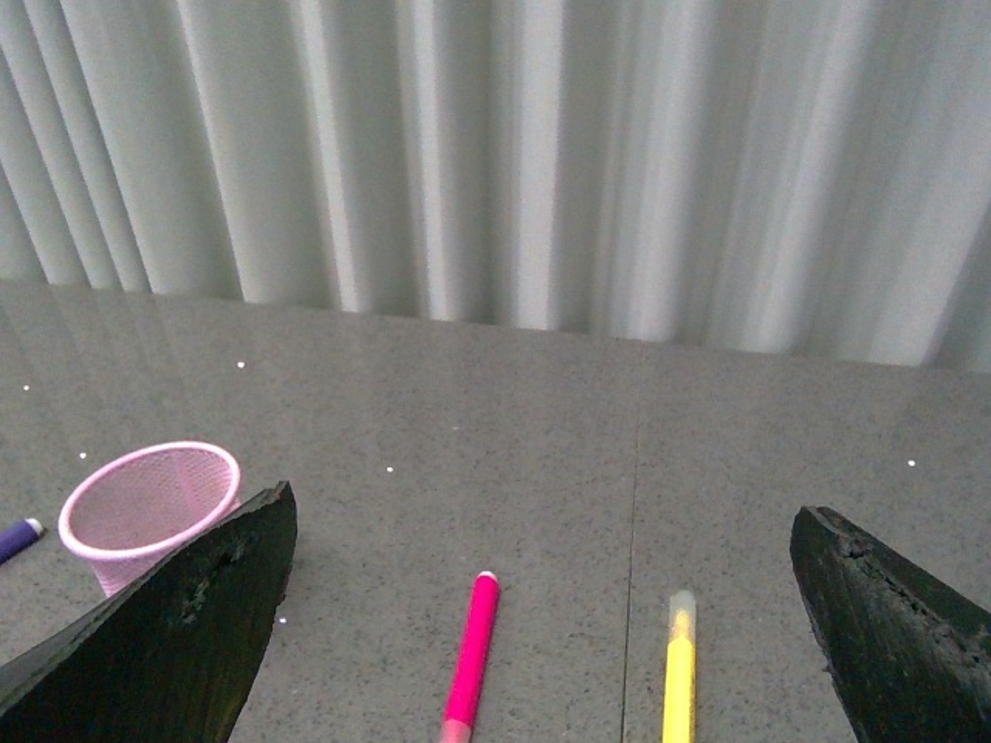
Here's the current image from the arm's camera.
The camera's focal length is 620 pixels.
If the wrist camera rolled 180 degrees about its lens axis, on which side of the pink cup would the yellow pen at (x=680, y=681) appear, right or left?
left
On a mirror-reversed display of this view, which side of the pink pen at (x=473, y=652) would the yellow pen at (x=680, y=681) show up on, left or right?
left
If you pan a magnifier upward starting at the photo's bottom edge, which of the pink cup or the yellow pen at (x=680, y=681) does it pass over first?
the yellow pen
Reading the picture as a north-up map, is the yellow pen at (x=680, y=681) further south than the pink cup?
yes
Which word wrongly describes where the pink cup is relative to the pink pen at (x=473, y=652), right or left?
right
